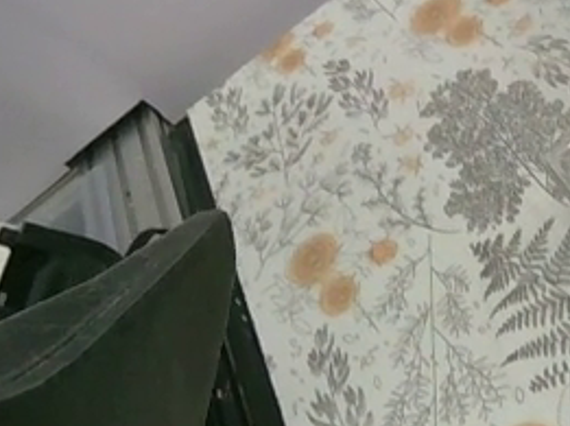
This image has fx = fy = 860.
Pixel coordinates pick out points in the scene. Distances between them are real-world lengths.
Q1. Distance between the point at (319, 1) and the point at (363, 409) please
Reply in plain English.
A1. Best guess: 17.6 inches.

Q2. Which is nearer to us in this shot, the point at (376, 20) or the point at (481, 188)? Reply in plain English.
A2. Looks like the point at (481, 188).

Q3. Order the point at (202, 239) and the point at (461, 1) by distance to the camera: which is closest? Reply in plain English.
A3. I'd say the point at (202, 239).

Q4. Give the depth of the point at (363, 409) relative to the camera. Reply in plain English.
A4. Roughly 19.5 inches from the viewpoint.

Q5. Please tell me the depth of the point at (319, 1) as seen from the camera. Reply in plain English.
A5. 32.0 inches, roughly.

